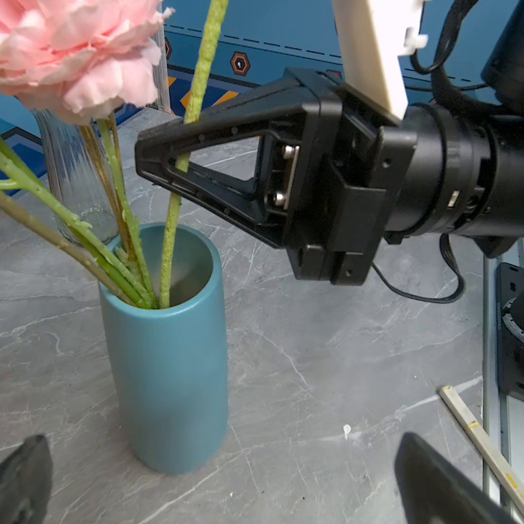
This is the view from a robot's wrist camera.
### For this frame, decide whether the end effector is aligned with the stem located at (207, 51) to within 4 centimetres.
No

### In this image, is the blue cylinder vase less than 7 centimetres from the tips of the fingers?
No

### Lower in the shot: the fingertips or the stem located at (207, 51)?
The fingertips

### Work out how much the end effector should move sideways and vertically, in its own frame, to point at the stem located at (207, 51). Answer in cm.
Left: 0.5 centimetres, up: 9.2 centimetres

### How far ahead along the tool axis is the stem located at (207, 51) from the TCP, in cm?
10.6 centimetres

